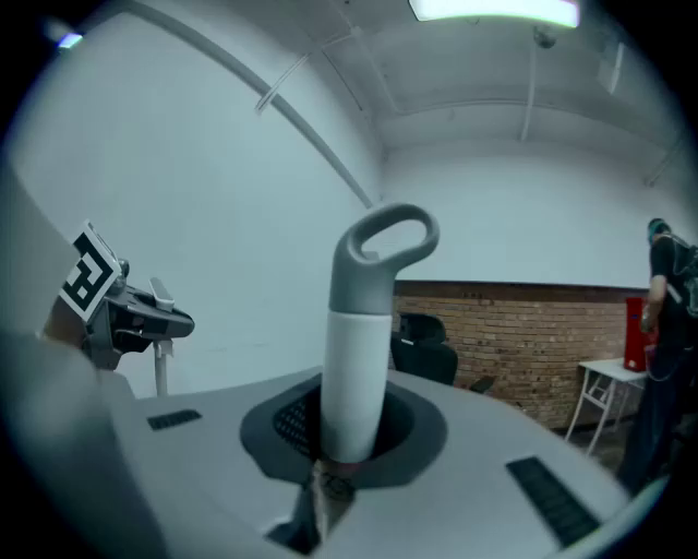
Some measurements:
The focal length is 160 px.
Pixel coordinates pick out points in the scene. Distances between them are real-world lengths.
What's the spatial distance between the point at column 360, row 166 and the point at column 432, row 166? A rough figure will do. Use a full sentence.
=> Measured in 3D, the distance from the point at column 360, row 166 to the point at column 432, row 166 is 87 centimeters.
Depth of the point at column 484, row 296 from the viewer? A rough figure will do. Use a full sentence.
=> The point at column 484, row 296 appears at a camera distance of 122 centimeters.
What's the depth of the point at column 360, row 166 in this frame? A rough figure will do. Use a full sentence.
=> The point at column 360, row 166 appears at a camera distance of 129 centimeters.
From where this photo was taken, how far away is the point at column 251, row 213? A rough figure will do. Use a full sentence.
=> The distance between the camera and the point at column 251, row 213 comes out to 61 centimeters.
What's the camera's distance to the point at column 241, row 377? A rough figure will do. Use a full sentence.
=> Relative to the camera, the point at column 241, row 377 sits at a depth of 56 centimeters.
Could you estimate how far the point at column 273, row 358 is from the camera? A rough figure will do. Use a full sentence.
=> The photo places the point at column 273, row 358 at a depth of 71 centimeters.
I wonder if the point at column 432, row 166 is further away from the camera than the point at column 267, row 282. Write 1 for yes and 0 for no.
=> 1
